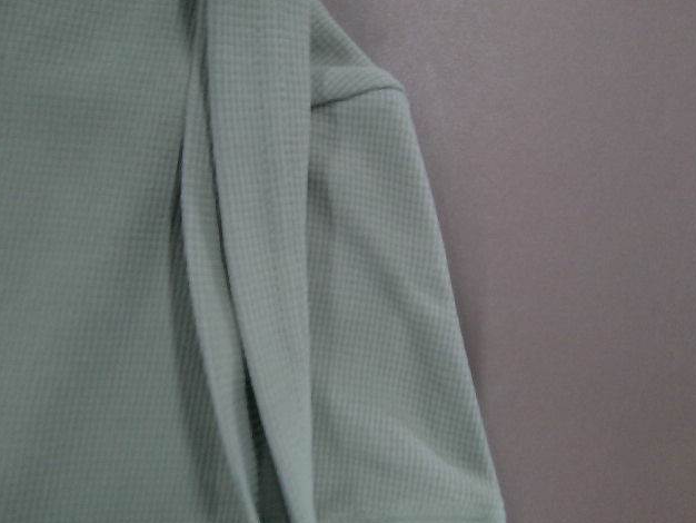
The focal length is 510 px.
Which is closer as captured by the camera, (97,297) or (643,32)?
(97,297)

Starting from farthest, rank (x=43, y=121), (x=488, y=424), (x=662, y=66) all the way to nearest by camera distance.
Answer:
1. (x=662, y=66)
2. (x=488, y=424)
3. (x=43, y=121)

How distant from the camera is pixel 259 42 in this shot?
0.163 metres

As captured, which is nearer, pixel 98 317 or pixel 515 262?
pixel 98 317

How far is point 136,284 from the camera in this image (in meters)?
0.161

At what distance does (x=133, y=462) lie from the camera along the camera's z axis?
15.8cm

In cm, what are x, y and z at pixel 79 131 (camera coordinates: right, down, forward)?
(-8.4, -4.0, 15.9)

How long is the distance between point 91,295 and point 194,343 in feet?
0.112

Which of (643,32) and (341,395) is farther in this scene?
(643,32)

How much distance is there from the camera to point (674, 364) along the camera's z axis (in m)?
0.195

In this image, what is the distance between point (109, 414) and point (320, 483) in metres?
0.069

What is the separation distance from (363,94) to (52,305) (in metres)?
0.120

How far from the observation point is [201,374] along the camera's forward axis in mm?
163

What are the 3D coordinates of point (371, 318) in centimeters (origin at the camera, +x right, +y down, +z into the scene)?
(0.8, 1.9, 17.3)

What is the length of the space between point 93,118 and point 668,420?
8.98 inches

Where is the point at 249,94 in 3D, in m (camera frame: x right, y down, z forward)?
(-0.031, -0.053, 0.162)

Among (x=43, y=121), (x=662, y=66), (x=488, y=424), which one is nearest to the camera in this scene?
(x=43, y=121)

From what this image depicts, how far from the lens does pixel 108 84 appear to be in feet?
0.529

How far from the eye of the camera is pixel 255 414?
6.45 inches

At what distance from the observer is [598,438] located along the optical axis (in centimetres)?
18.6

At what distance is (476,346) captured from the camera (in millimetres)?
179

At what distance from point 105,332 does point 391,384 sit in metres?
0.093
